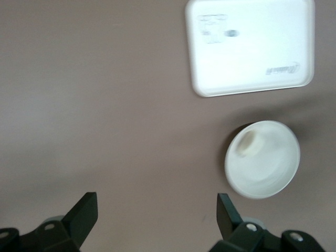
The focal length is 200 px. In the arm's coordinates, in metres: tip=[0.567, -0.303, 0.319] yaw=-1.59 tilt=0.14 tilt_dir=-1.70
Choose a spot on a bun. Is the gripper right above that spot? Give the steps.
Bun: at (248, 144)
Going straight down, the gripper lands at: (145, 141)
Gap right in the picture ≈ 0.259 m
Gap up in the picture ≈ -0.021 m
Picture right, in the arm's axes = (cos(yaw), sin(yaw)) = (cos(-1.59), sin(-1.59)) = (-0.019, -1.000)
Picture up, in the arm's axes = (-sin(yaw), cos(yaw)) = (1.000, -0.019)
Move = gap right × picture right + gap up × picture up = 0.259 × (-0.019, -1.000) + (-0.021) × (1.000, -0.019) = (-0.026, -0.259) m
Target = tip + move = (0.567, -0.303) + (-0.026, -0.259) = (0.541, -0.562) m
Length of the move = √((-0.026)² + (-0.259)²) = 0.260 m
Lined up (within 0.02 m)? 0.260 ≥ 0.02, so no
